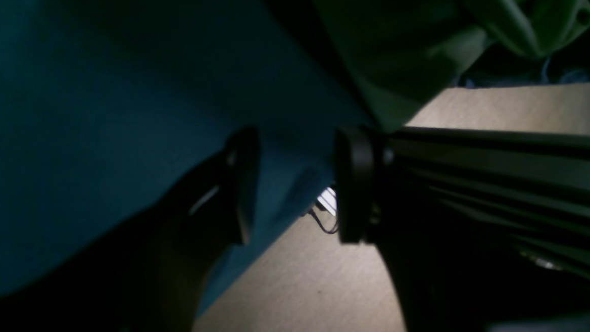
Question: The spot at column 361, row 51 — depth? A rough figure will do.
Answer: ~117 mm

Question: The spot at column 457, row 4 — depth? A rough figure will do.
Answer: ~118 mm

Question: The spot at column 249, row 277 — depth? A rough figure will do.
Answer: ~953 mm

Question: The spot at column 348, row 29 — depth? A rough figure will do.
Answer: ~115 mm

Question: The spot at column 532, row 152 — depth? A rough figure will do.
Answer: ~165 mm

Question: The spot at column 366, row 16 — depth? A rough figure will do.
Answer: ~114 mm

